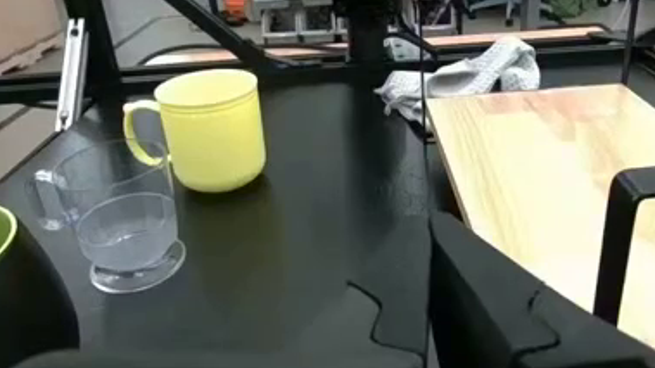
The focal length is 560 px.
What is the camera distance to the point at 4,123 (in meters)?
2.700

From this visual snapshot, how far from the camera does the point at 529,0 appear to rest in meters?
2.220

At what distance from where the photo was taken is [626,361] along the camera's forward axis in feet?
0.118

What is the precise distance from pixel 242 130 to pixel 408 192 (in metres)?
0.147

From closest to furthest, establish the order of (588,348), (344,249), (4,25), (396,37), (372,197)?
1. (588,348)
2. (344,249)
3. (372,197)
4. (396,37)
5. (4,25)

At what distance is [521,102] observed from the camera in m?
0.494

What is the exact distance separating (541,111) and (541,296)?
0.446 m

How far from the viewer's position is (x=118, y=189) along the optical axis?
363 mm

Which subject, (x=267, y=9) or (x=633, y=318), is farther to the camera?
(x=267, y=9)

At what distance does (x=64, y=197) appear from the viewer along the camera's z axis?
0.369 metres

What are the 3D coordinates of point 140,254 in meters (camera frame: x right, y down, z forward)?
(-0.124, 0.046, 0.388)

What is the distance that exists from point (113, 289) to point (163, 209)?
64 mm

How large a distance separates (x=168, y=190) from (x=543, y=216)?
25.0 cm

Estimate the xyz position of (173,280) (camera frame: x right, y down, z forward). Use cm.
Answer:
(-10.5, 6.6, 40.1)

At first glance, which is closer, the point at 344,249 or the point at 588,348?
the point at 588,348

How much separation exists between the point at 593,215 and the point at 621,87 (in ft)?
0.734

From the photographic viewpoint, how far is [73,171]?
0.385 metres

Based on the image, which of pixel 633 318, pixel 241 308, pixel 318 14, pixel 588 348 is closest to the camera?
pixel 588 348

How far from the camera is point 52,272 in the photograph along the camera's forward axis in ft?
0.997

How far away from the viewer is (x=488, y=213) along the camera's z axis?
354 millimetres

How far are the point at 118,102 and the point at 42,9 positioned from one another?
10.260 ft

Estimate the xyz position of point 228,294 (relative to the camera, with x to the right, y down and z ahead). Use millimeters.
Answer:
(-64, 72, 381)

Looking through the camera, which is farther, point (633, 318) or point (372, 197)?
point (372, 197)
